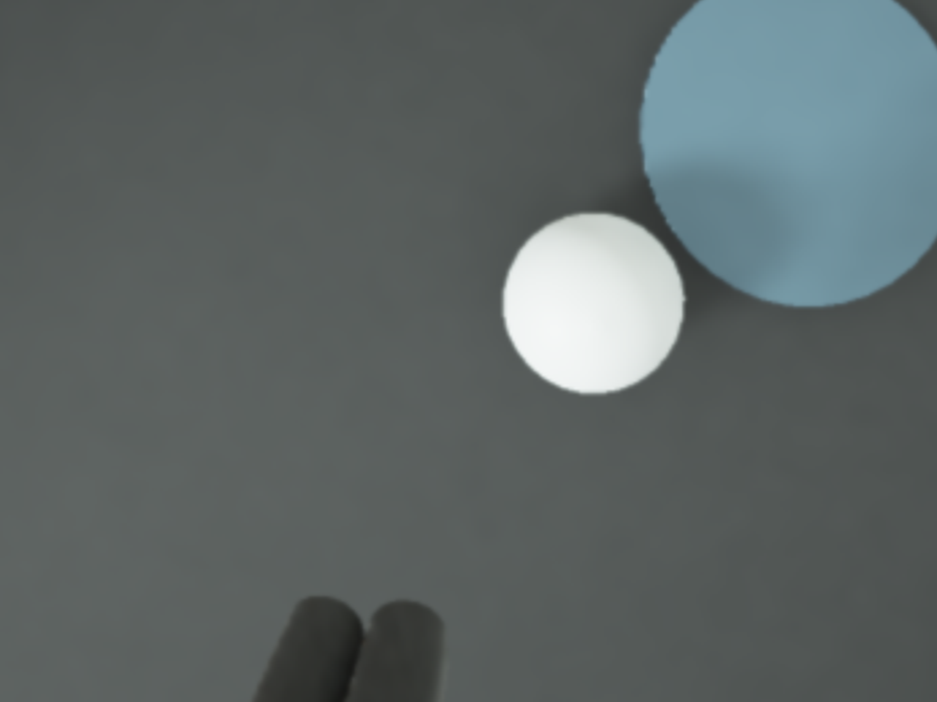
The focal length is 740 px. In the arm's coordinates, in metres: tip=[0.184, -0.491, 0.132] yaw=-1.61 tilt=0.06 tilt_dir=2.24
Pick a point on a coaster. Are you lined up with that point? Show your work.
Coaster: at (802, 136)
Going straight down, the gripper lands at: (444, 430)
Offset right in the picture ≈ 0.094 m
Offset up in the picture ≈ 0.089 m
Picture right, in the arm's axes = (cos(yaw), sin(yaw)) = (cos(-1.61), sin(-1.61)) = (-0.039, -0.999)
Picture up, in the arm's axes = (-sin(yaw), cos(yaw)) = (0.999, -0.039)
Move = offset right × picture right + offset up × picture up = 0.094 × (-0.039, -0.999) + 0.089 × (0.999, -0.039) = (0.085, -0.097) m
Goal = tip + move = (0.184, -0.491) + (0.085, -0.097) = (0.269, -0.588) m
Length of the move = √(0.085² + (-0.097)²) = 0.129 m
Lined up (within 0.02 m)? 0.129 ≥ 0.02, so no
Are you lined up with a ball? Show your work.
Ball: at (594, 302)
Going straight down, the gripper lands at: (444, 430)
Offset right in the picture ≈ 0.039 m
Offset up in the picture ≈ 0.050 m
Picture right, in the arm's axes = (cos(yaw), sin(yaw)) = (cos(-1.61), sin(-1.61)) = (-0.039, -0.999)
Picture up, in the arm's axes = (-sin(yaw), cos(yaw)) = (0.999, -0.039)
Move = offset right × picture right + offset up × picture up = 0.039 × (-0.039, -0.999) + 0.050 × (0.999, -0.039) = (0.048, -0.041) m
Goal = tip + move = (0.184, -0.491) + (0.048, -0.041) = (0.232, -0.532) m
Length of the move = √(0.048² + (-0.041)²) = 0.063 m
Lined up (within 0.02 m)? 0.063 ≥ 0.02, so no
